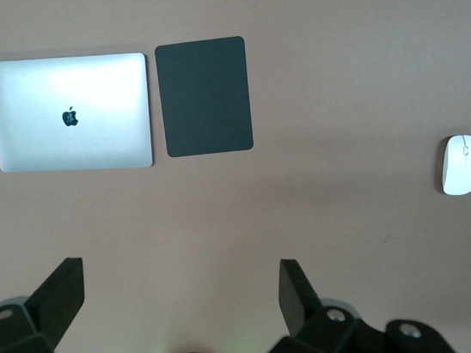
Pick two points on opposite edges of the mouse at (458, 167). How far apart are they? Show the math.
Physical size ≈ 11.4 cm
Edges: (458, 135), (458, 195)
Size in the image = 195 - 135 = 60 px
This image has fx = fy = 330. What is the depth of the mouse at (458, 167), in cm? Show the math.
Depth = focal length * physical size / size in the image = 330 * 11.4 / 60 = 62.7 cm
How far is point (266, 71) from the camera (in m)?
0.608
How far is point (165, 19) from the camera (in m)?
0.600
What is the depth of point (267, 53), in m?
0.603
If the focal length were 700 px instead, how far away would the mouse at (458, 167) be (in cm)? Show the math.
Depth = focal length * physical size / size in the image = 700 * 11.4 / 60 = 133.0 cm
